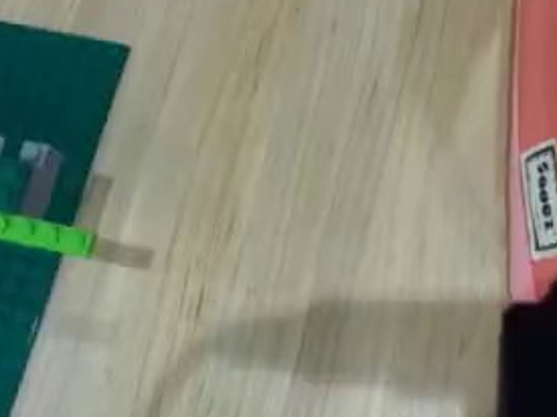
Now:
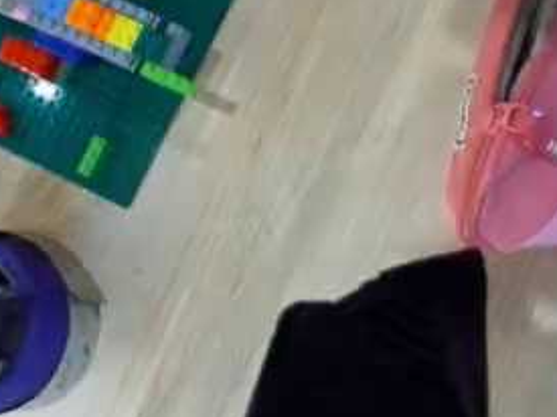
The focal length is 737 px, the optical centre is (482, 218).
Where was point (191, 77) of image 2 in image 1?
[71, 223]
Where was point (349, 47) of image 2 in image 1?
[311, 132]
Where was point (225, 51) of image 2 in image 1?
[117, 174]
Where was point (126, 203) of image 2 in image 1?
out of view
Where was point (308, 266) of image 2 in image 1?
out of view
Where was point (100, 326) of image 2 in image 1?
out of view
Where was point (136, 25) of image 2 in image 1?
out of view
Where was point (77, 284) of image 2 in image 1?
out of view
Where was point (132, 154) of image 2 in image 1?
out of view
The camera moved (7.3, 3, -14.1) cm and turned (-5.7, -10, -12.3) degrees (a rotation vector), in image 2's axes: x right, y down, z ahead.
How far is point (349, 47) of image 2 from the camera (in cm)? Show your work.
Match in image 1: (311, 132)
Lens distortion: small
Corrected for the turn = (311, 132) rotated by (5.7, 10, 12.3) degrees = (470, 39)
Shift in x = 470 - 349 = 121 px
Pixels from centre = 470 - 482 = -12 px
Depth = (focal length × move right - pixels from centre × move ahead) / shift = (737 × 7.3 - (-12) × (-14.1)) / 121 = (5380.1 - 169.2) / 121 = 5210.9 / 121 = 43.1 cm
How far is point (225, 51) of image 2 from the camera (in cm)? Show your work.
Match in image 1: (117, 174)
Lens distortion: small
Corrected for the turn = (117, 174) rotated by (5.7, 10, 12.3) degrees = (285, 45)
Shift in x = 285 - 225 = 60 px
Pixels from centre = 285 - 482 = -197 px
Depth = (focal length × move right - pixels from centre × move ahead) / shift = (737 × 7.3 - (-197) × (-14.1)) / 60 = (5380.1 - 2777.7) / 60 = 2602.4 / 60 = 43.4 cm
